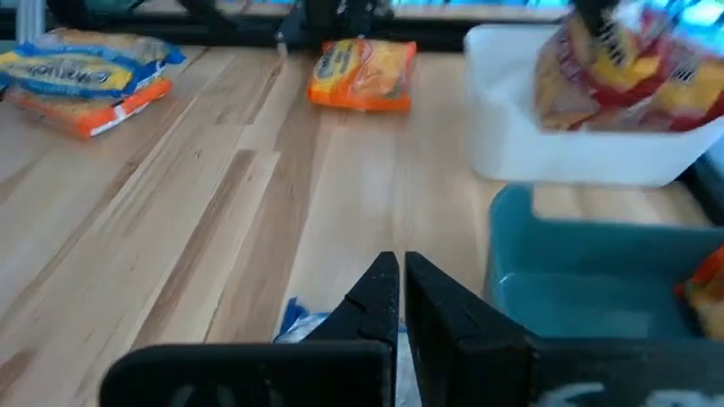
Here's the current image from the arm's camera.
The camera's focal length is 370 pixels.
point (371, 304) vs point (453, 245) closest: Point (371, 304)
farther item, point (326, 206) vs point (654, 65): Point (326, 206)
point (450, 187) depth value: 32 centimeters
measured distance point (371, 304) to point (326, 206): 24 centimeters
spatial distance point (450, 187) to point (505, 282): 10 centimeters
estimated depth of point (502, 252): 24 centimeters
camera depth of point (505, 282): 25 centimeters
